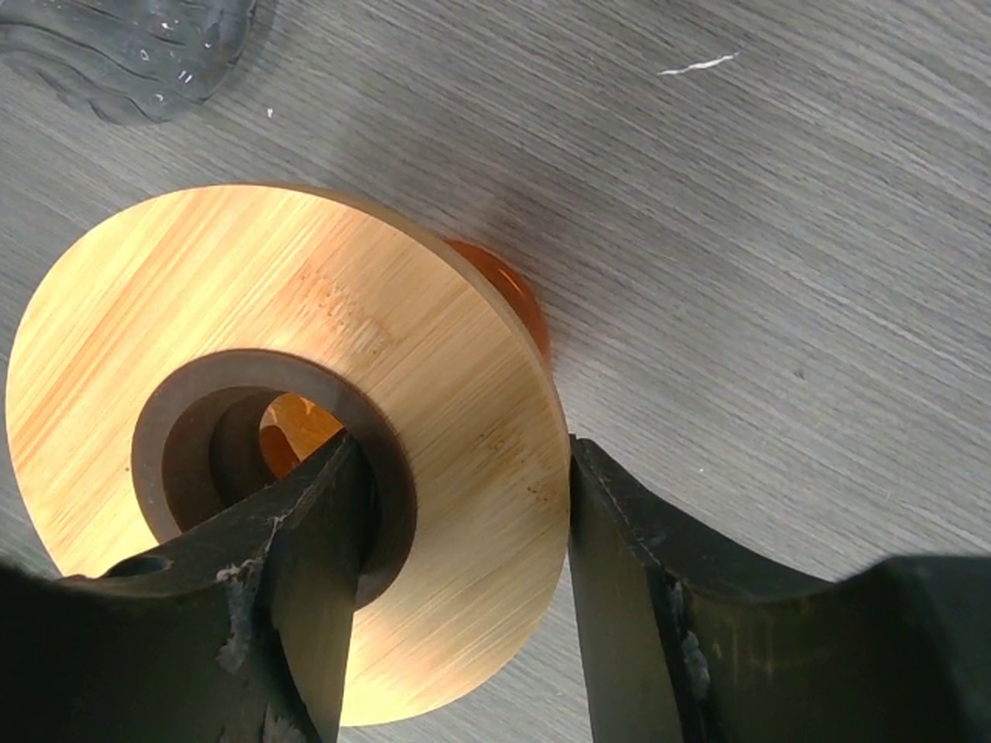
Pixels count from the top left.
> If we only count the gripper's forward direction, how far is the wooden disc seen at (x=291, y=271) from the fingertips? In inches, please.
0.4 in.
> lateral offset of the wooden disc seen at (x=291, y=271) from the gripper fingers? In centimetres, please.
3.1 cm left.
